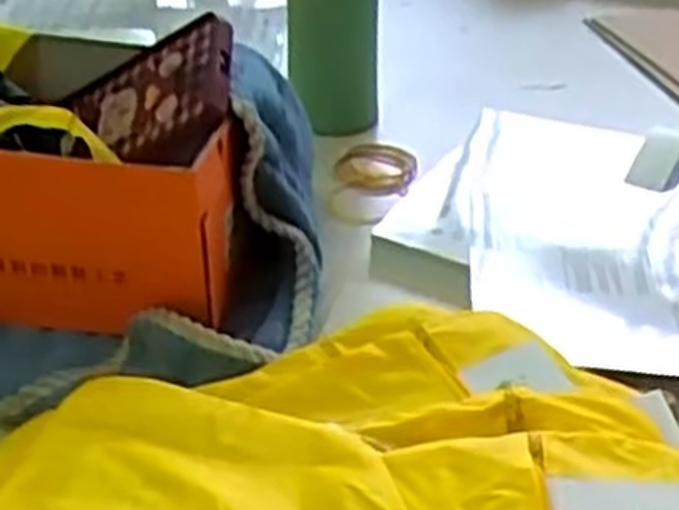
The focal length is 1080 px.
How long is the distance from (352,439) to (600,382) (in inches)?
5.69

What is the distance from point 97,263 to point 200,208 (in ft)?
0.234

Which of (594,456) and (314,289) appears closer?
(594,456)

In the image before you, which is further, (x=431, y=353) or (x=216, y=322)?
(x=216, y=322)

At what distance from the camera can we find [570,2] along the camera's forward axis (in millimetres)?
1143

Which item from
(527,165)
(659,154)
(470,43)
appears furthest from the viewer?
(470,43)

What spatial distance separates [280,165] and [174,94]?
0.072 meters

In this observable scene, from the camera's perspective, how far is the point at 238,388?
54.3 cm

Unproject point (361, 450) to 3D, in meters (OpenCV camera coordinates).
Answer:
(0.010, 0.091, 0.495)

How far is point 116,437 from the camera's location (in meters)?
0.507

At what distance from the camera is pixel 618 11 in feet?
3.677

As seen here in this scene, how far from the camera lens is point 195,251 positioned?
59.1 centimetres

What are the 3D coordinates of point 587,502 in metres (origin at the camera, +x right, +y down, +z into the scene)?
(0.108, 0.108, 0.454)

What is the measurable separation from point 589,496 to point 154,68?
0.351 metres

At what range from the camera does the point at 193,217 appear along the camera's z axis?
1.889 ft

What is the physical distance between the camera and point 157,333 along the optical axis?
0.582m

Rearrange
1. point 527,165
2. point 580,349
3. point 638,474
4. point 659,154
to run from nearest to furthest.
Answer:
1. point 638,474
2. point 580,349
3. point 659,154
4. point 527,165

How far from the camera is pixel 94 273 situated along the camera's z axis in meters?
0.606

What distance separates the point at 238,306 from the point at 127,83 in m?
0.145

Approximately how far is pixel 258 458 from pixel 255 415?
0.028 m

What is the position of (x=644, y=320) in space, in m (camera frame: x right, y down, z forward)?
(0.180, 0.038, 0.621)

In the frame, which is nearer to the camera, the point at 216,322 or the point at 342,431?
the point at 342,431

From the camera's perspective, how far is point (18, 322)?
635 millimetres
